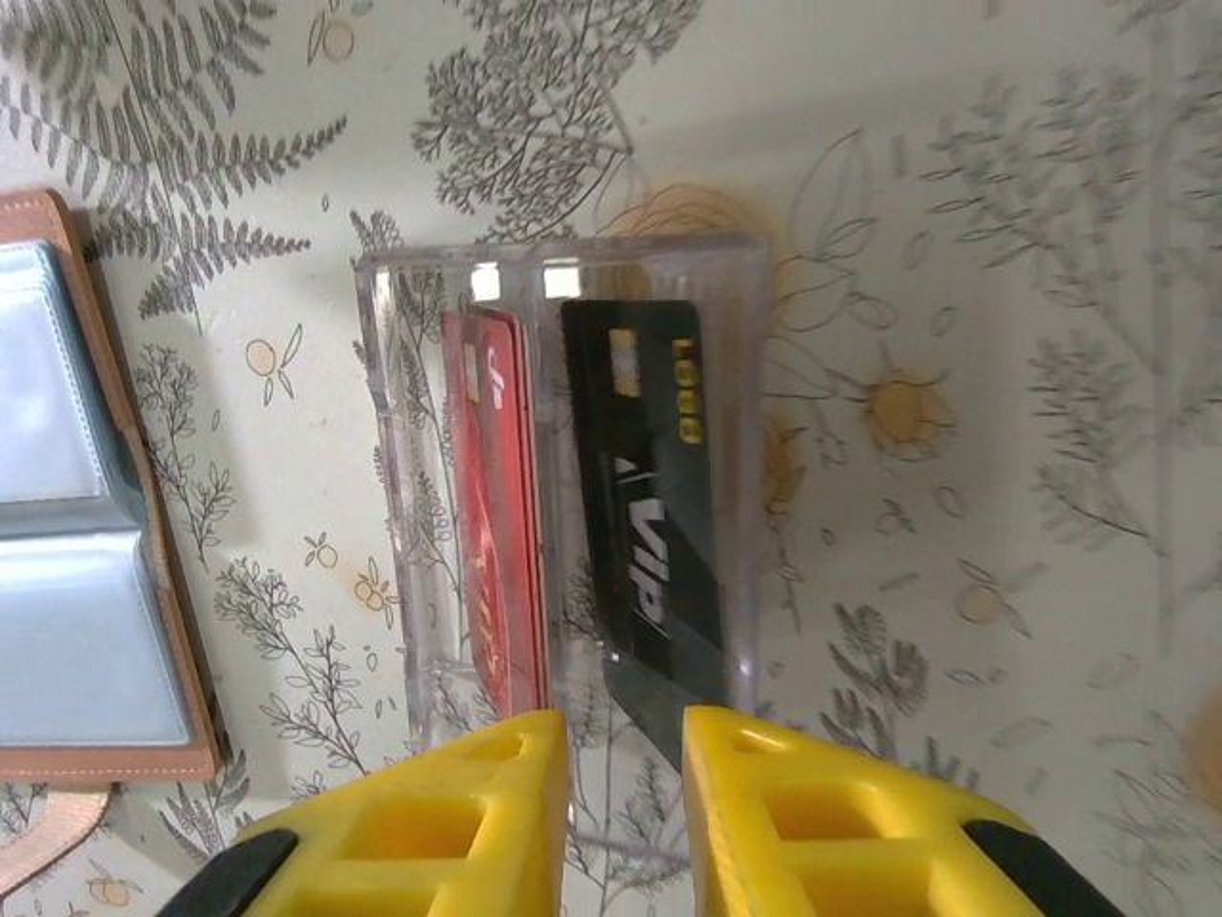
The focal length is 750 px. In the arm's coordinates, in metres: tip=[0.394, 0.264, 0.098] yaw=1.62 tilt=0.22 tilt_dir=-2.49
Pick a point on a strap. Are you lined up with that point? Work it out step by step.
Strap: at (73, 810)
Going straight down, the gripper lands at: (665, 518)
Offset right in the image ≈ -0.181 m
Offset up in the image ≈ -0.101 m
Image right, in the arm's axes = (cos(yaw), sin(yaw)) = (cos(1.62), sin(1.62)) = (-0.049, 0.999)
Image up, in the arm's axes = (-sin(yaw), cos(yaw)) = (-0.999, -0.049)
Move = offset right × image right + offset up × image up = -0.181 × (-0.049, 0.999) + (-0.101) × (-0.999, -0.049) = (0.110, -0.176) m
New position = tip + move = (0.394, 0.264) + (0.110, -0.176) = (0.504, 0.088) m
Length of the move = √(0.110² + (-0.176)²) = 0.208 m
Lined up (within 0.02 m)? 0.208 ≥ 0.02, so no
